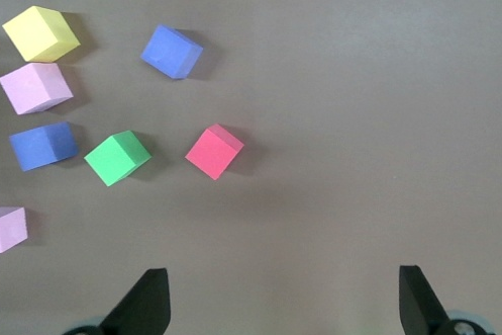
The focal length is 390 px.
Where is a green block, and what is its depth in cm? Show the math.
Pixel: (120, 154)
Edge pixels: (97, 173), (139, 139)
Size in pixels = √((139 - 97)² + (173 - 139)²) = 54 px
Physical size ≈ 8.3 cm
Depth = focal length · physical size / size in pixels = 390 · 8.3 / 54 = 59.9 cm
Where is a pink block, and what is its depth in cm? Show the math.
Pixel: (35, 88)
Edge pixels: (25, 66), (46, 108)
Size in pixels = √((46 - 25)² + (108 - 66)²) = 47 px
Physical size ≈ 7.1 cm
Depth = focal length · physical size / size in pixels = 390 · 7.1 / 47 = 58.9 cm
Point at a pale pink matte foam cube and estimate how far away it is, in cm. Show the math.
Pixel: (6, 228)
Edge pixels: (6, 207), (6, 250)
Size in pixels = 250 - 207 = 43 px
Physical size ≈ 7.0 cm
Depth = focal length · physical size / size in pixels = 390 · 7.0 / 43 = 63.5 cm
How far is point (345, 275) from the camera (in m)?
0.700
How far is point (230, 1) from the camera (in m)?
0.636
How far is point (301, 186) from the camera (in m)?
0.678
